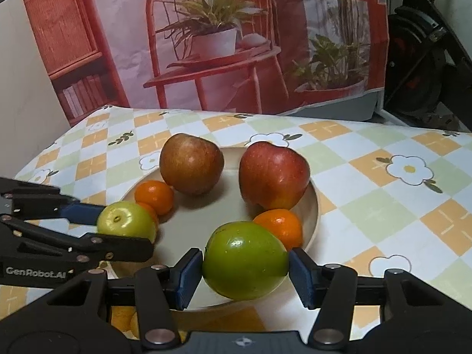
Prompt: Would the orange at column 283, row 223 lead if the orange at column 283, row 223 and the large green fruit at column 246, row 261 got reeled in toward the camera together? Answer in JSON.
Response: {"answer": "no"}

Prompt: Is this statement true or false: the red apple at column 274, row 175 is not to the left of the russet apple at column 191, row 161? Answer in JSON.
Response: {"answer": "true"}

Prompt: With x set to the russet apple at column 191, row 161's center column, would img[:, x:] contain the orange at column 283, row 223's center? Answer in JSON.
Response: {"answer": "yes"}

